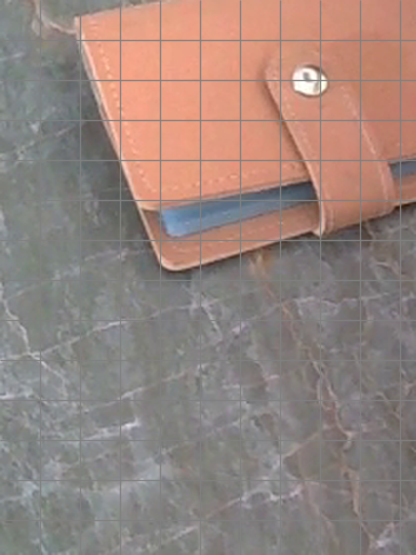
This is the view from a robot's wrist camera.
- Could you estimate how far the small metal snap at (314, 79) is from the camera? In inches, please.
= 8.2
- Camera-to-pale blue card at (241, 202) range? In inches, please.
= 8.2
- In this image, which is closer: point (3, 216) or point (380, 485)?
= point (380, 485)
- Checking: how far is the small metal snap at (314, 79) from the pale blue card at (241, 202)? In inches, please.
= 1.5
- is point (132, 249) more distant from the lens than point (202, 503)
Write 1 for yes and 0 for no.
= 1
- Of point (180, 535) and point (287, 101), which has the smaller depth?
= point (180, 535)
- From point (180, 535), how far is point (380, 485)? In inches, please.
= 1.9
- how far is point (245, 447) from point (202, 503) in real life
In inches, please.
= 0.7
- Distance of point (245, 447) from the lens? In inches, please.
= 7.3
